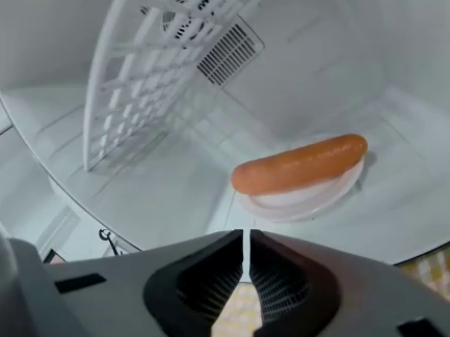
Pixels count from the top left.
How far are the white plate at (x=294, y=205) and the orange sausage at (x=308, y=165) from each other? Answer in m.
Somewhere around 0.044 meters.
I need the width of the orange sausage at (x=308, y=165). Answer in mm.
That'd be about 41 millimeters.
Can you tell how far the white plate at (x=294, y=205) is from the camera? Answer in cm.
I'd say 15.6 centimeters.
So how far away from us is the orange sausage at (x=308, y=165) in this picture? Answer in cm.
I'd say 15.7 centimeters.
